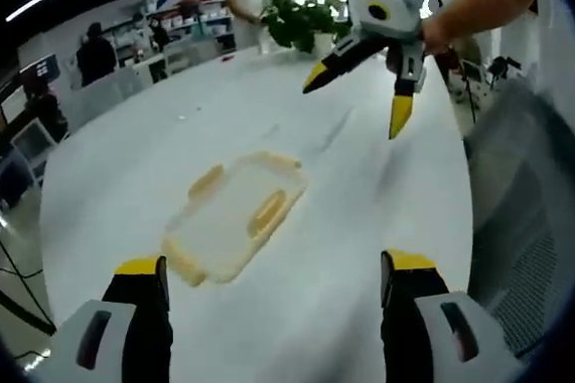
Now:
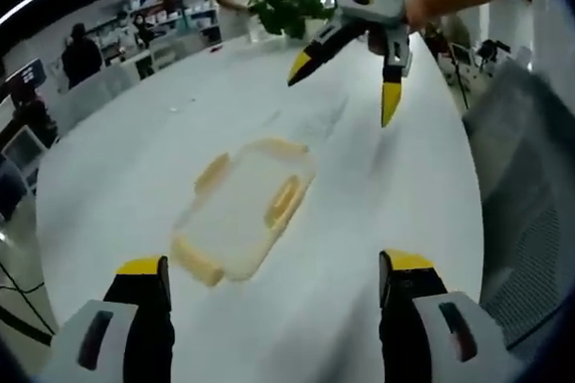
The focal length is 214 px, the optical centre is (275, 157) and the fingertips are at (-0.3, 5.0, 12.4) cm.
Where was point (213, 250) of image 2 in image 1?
[200, 253]
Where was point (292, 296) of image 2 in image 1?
[275, 300]
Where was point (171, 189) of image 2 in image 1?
[169, 193]
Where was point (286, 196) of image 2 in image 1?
[270, 209]
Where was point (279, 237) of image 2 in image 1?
[262, 246]
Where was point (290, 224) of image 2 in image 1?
[274, 235]
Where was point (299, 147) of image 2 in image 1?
[292, 162]
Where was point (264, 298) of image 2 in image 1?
[246, 300]
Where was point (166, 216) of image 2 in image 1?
[161, 218]
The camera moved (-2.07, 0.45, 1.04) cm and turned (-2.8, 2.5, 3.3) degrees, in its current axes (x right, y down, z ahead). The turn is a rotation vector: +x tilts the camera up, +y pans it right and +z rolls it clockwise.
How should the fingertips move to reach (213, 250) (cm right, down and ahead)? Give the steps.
Match in image 1: (200, 253)
Lens distortion: too large to triangulate
Depth ≈ 19.2 cm
Right of the camera ≈ -6.2 cm
Down from the camera ≈ 9.2 cm
From the fingertips = (right, down, depth) - fingertips = (-6.2, 9.2, 19.2) - (-0.3, 5.0, 12.4) = (-5.9, 4.2, 6.8) cm
Between the fingers? no
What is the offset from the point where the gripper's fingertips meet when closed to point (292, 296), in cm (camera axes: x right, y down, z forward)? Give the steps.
Match in image 1: (275, 300)
Lens distortion: too large to triangulate
Depth ≈ 15.2 cm
Right of the camera ≈ 1.5 cm
Down from the camera ≈ 11.6 cm
From the fingertips = (right, down, depth) - fingertips = (1.5, 11.6, 15.2) - (-0.3, 5.0, 12.4) = (1.8, 6.6, 2.8) cm
Between the fingers? no
